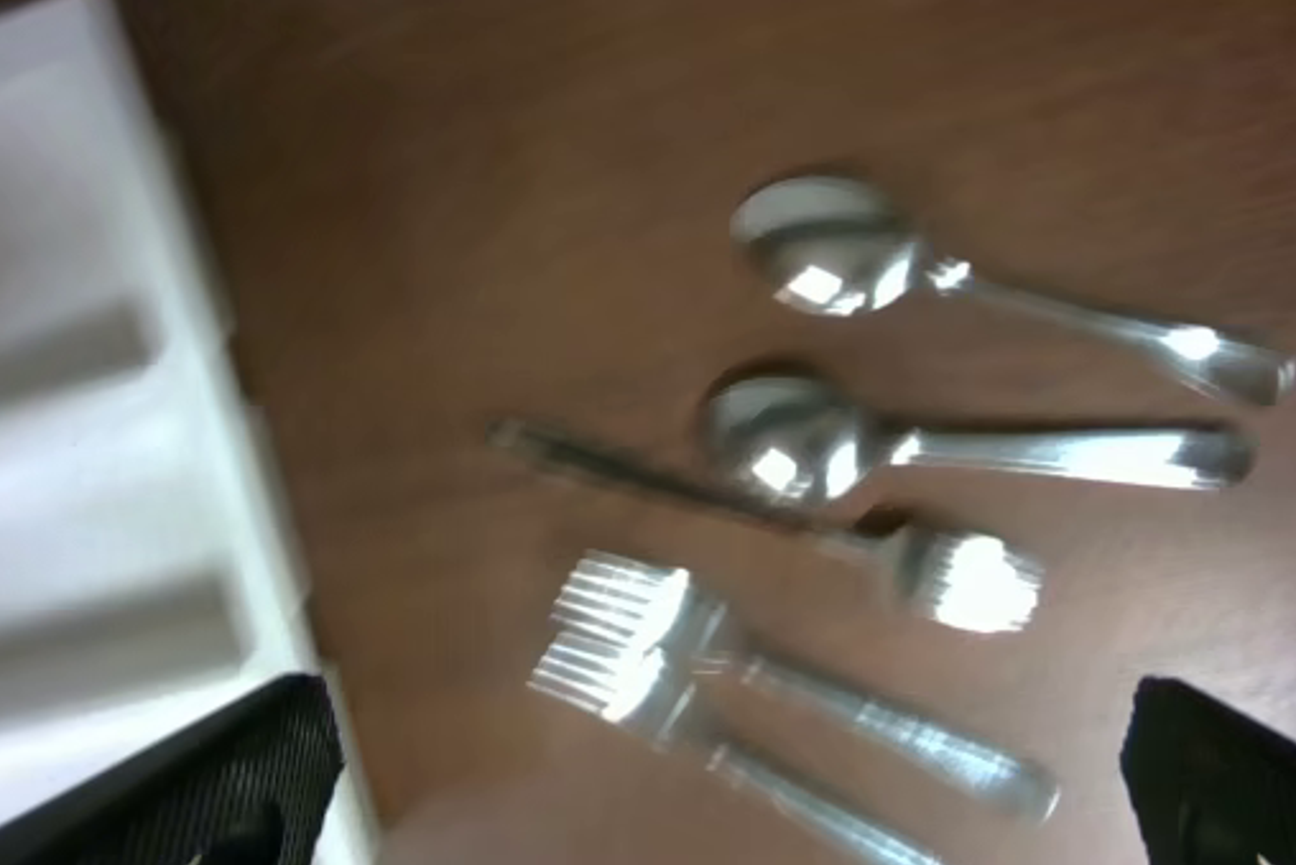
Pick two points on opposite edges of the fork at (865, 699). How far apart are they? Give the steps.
True size ≈ 18.9 cm
Endpoints: (572, 576), (1054, 778)
Apparent size = sqrt((1054 - 572)^2 + (778 - 576)^2) = 523 px
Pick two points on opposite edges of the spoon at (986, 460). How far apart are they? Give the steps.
True size ≈ 17.9 cm
Endpoints: (706, 432), (1227, 484)
Apparent size = sqrt((1227 - 706)^2 + (484 - 432)^2) = 524 px
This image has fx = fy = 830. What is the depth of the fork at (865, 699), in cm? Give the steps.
Depth = focal length * true size / apparent size = 830 * 18.9 / 523 = 30.0 cm
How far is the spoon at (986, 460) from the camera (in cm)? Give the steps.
Depth = focal length * true size / apparent size = 830 * 17.9 / 524 = 28.4 cm
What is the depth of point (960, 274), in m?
0.284
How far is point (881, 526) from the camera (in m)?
0.294
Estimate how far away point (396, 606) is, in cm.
31.7
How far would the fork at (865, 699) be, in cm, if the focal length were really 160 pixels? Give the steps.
Depth = focal length * true size / apparent size = 160 * 18.9 / 523 = 5.8 cm
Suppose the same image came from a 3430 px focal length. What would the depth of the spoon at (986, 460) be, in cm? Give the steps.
Depth = focal length * true size / apparent size = 3430 * 17.9 / 524 = 117.2 cm
